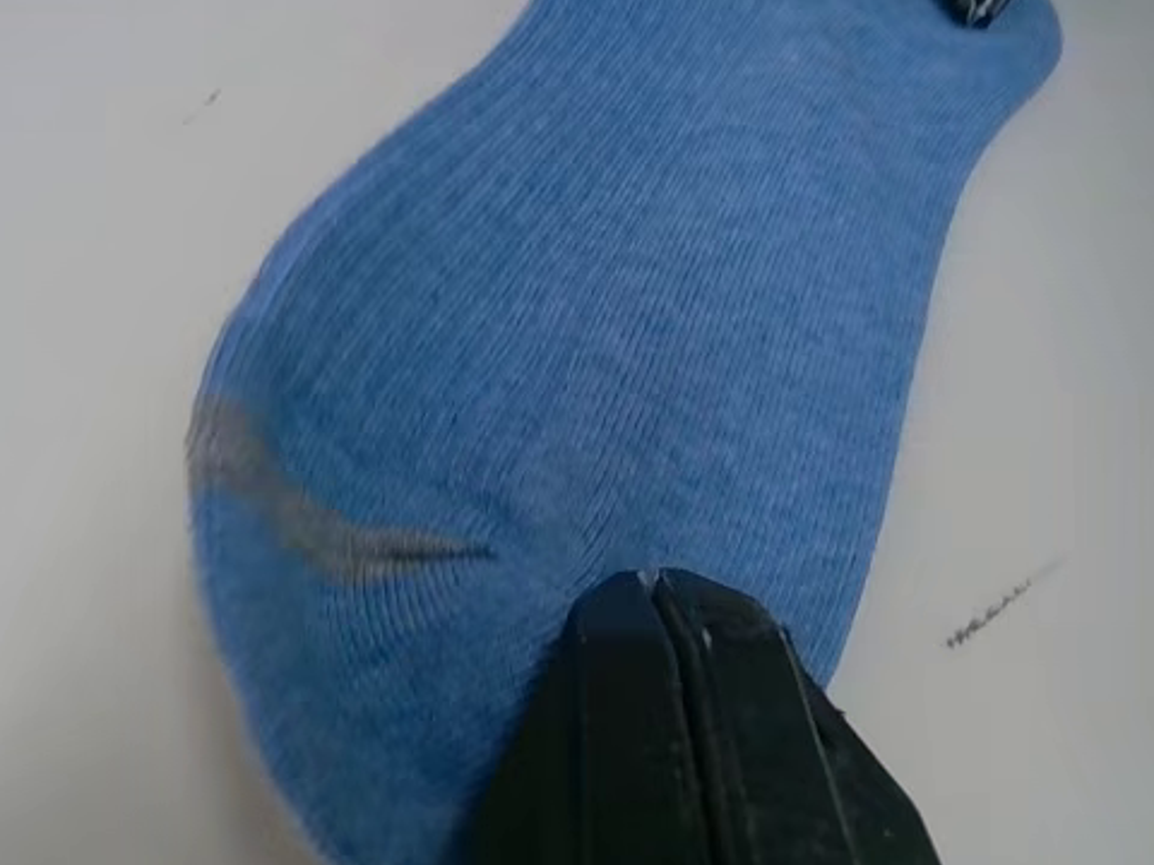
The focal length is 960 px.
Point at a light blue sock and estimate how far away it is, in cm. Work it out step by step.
Pixel: (592, 330)
Endpoints: (256, 283), (880, 509)
Apparent size = √((880 − 256)² + (509 − 283)²) = 664 px
Real size ≈ 7.6 cm
Distance from the camera = focal length × real size / apparent size = 960 × 7.6 / 664 = 11.0 cm
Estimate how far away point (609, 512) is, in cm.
10.2
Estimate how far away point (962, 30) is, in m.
0.168
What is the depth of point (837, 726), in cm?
6.9
